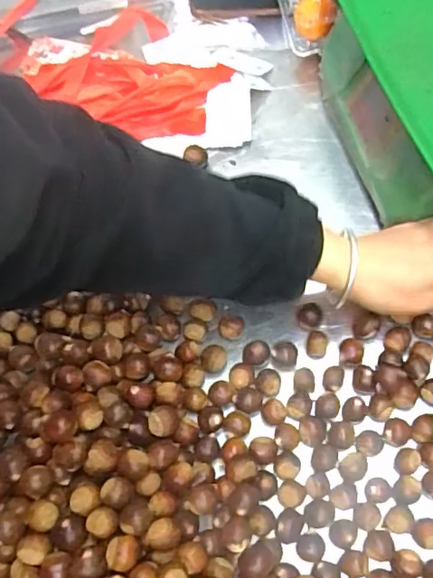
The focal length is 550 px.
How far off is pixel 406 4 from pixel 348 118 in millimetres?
107

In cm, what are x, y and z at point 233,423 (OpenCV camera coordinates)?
(1.6, 11.1, 43.8)

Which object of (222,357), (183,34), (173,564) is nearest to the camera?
(173,564)

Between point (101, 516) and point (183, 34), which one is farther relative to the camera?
point (183, 34)

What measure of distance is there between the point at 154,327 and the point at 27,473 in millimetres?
150

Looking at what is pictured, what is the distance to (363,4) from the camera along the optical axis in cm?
48.5

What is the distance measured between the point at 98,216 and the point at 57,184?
1.87 inches

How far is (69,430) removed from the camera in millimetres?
420

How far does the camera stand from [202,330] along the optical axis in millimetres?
482

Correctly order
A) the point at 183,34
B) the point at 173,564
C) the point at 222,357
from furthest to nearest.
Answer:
1. the point at 183,34
2. the point at 222,357
3. the point at 173,564

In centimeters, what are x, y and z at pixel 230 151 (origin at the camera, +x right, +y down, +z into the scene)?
(1.8, -13.8, 57.5)

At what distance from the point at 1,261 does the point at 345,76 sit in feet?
1.29

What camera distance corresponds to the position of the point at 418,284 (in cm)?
42.0

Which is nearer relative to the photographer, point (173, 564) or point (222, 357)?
point (173, 564)

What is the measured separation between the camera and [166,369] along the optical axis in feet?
1.49

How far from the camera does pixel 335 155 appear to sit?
0.56m

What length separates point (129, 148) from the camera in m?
0.38

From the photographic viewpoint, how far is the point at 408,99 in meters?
0.45

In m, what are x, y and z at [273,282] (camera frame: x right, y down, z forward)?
(0.043, -0.003, 0.394)

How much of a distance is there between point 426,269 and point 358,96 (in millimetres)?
199

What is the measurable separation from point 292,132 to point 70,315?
28.8 centimetres

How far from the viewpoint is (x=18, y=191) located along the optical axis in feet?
0.99
